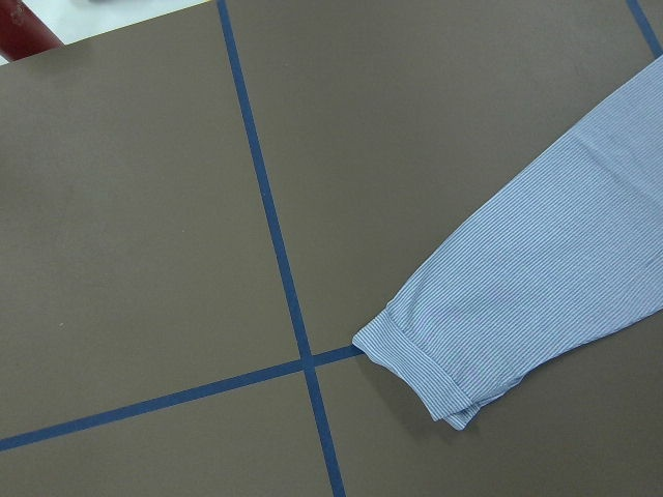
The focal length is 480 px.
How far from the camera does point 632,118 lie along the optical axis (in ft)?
1.465

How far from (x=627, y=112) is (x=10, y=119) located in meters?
0.622

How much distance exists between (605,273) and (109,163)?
0.481 m

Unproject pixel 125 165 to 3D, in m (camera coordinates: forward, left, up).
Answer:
(0.487, 0.208, 0.087)

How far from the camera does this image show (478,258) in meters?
0.430

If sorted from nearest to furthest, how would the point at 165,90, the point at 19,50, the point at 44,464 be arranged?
1. the point at 44,464
2. the point at 165,90
3. the point at 19,50

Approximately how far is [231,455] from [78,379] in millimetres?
159

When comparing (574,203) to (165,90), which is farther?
(165,90)

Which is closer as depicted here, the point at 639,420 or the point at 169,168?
the point at 639,420

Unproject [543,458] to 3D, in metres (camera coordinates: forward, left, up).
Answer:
(0.389, -0.171, -0.168)

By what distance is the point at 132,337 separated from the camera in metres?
0.444

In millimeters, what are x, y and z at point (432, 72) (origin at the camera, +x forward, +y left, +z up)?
(478, -100, 177)

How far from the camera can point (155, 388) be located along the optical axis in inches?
16.99

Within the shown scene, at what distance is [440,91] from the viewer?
0.473m

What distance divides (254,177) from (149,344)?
184mm

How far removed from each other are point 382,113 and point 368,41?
0.270ft

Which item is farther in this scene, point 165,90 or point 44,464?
point 165,90

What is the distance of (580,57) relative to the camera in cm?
46.7

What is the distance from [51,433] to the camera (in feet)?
1.415

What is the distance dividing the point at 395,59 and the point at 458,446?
368 mm

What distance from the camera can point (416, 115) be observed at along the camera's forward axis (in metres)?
0.469

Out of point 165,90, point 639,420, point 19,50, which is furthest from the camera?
point 19,50

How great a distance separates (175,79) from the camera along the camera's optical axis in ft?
1.656
